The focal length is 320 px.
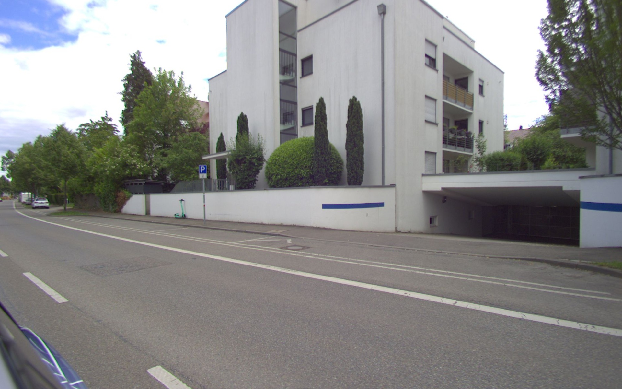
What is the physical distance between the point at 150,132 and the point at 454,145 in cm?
2409

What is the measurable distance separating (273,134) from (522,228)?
19.4m

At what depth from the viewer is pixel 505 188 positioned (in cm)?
1407

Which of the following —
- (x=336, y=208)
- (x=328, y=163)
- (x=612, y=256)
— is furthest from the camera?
(x=328, y=163)

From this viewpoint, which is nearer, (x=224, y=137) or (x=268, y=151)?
(x=268, y=151)

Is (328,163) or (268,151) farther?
(268,151)

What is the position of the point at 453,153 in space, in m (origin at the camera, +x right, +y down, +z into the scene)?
(9.62, -2.51, 21.13)

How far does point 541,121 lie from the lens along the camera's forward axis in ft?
126

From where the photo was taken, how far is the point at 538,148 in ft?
66.4

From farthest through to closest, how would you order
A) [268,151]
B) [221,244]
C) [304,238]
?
[268,151] → [304,238] → [221,244]

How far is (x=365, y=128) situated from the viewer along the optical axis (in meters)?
15.9

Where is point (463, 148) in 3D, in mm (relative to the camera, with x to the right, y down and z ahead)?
(10391, -2850, 21335)

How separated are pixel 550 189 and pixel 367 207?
748 centimetres

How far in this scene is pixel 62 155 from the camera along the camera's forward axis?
29.9 m

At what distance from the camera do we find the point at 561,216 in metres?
22.1

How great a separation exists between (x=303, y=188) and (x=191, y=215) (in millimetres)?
9351

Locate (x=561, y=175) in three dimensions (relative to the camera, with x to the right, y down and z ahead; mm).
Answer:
(9861, -664, 12481)

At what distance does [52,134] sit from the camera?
31.0m

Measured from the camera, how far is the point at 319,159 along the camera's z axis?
1461 centimetres

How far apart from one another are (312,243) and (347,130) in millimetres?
8079

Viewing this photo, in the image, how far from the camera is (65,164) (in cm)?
3002

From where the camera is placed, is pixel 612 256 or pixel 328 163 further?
pixel 328 163

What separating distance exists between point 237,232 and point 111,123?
3623cm
